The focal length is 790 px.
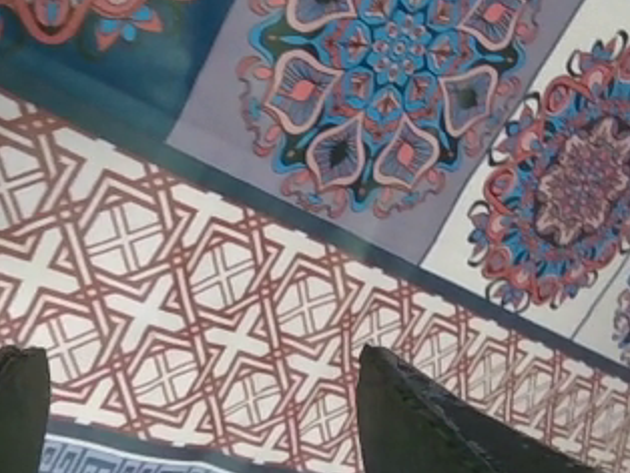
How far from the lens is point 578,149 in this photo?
308 mm

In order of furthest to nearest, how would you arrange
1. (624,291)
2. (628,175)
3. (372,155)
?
(624,291), (628,175), (372,155)

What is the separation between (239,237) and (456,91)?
8.5cm

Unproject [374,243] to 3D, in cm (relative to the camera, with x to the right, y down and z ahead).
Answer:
(1.9, 0.3, 27.0)

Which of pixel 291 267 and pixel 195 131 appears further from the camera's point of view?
pixel 291 267

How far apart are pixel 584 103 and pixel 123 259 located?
17.7 centimetres

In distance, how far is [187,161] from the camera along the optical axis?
0.706ft

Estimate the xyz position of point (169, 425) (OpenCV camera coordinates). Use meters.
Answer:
(-0.048, 0.063, 0.255)

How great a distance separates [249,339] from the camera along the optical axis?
0.26m

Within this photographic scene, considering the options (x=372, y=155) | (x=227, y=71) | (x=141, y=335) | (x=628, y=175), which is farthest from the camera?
(x=628, y=175)

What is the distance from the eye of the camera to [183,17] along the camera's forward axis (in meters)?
0.20

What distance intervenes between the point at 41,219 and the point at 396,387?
0.392 feet

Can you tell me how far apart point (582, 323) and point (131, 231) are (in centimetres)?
22.8

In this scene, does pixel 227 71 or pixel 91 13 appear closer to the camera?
pixel 91 13

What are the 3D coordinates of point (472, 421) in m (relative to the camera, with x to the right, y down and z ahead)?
(0.020, 0.024, 0.106)

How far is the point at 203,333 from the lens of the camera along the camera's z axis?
0.25 meters

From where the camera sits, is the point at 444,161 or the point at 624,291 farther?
the point at 624,291

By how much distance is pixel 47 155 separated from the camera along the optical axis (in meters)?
0.19

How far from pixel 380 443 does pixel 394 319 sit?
0.17 meters

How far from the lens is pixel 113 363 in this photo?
9.11 inches

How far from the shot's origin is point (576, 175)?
0.31m

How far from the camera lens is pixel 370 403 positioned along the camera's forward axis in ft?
0.45
